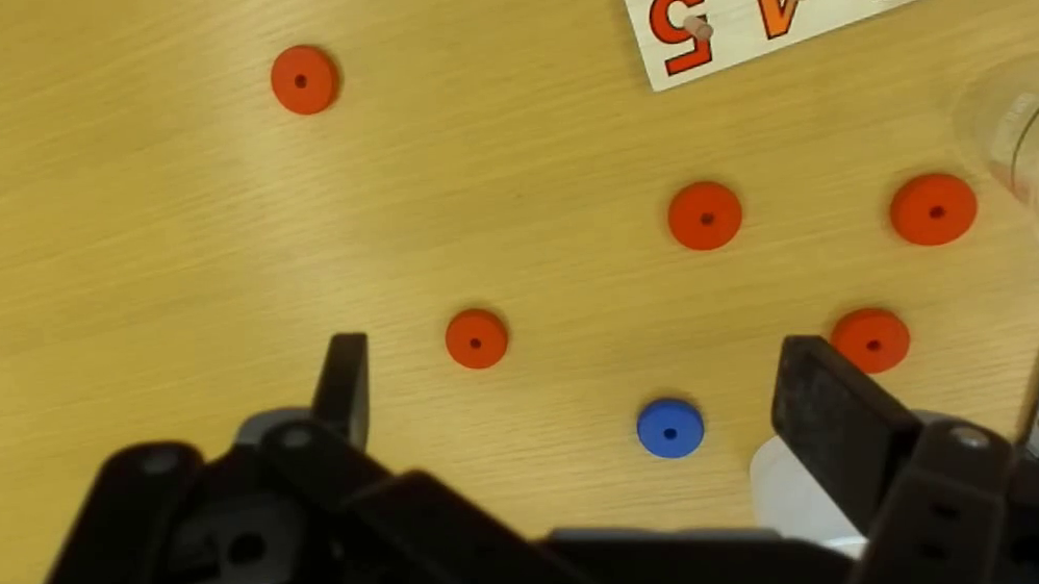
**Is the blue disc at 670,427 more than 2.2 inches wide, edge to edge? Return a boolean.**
False

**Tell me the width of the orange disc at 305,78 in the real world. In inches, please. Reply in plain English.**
The width of the orange disc at 305,78 is 1.5 inches.

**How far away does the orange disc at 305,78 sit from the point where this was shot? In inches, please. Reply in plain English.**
From the lens, the orange disc at 305,78 is about 16.7 inches away.

